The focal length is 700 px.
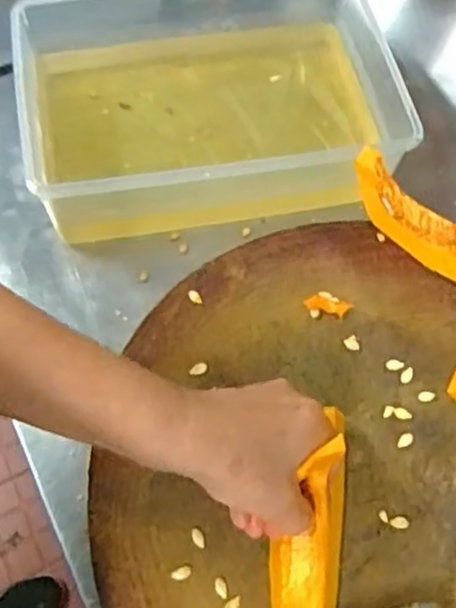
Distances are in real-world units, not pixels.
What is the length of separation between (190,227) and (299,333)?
190 mm

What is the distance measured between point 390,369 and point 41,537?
1036 mm

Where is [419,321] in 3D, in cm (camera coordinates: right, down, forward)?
(14.5, 1.2, 53.0)

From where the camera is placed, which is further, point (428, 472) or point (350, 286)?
point (350, 286)

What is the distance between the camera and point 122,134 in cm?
68.2

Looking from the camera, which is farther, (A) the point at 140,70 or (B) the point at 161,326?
(A) the point at 140,70

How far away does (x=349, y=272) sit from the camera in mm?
543

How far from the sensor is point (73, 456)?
0.58 metres

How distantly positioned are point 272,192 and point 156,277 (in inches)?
5.25

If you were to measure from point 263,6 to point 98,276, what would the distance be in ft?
1.11

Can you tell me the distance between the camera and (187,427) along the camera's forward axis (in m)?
0.37

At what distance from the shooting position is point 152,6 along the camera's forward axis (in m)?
0.68

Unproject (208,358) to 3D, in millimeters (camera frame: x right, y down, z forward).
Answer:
(-14, 38, 505)

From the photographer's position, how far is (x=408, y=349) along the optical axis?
1.701 feet

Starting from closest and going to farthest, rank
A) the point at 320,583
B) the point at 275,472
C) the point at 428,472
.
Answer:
the point at 275,472
the point at 320,583
the point at 428,472

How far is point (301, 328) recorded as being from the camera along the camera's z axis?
0.52 metres

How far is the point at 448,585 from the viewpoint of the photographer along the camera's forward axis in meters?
0.45

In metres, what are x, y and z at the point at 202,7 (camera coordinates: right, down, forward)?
(-0.026, -0.308, 0.700)

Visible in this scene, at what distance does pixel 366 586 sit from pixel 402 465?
0.08m

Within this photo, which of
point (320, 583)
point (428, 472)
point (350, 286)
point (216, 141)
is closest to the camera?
point (320, 583)

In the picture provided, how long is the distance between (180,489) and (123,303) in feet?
0.71

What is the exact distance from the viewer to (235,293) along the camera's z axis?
0.53 m

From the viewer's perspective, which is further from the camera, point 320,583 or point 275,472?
point 320,583
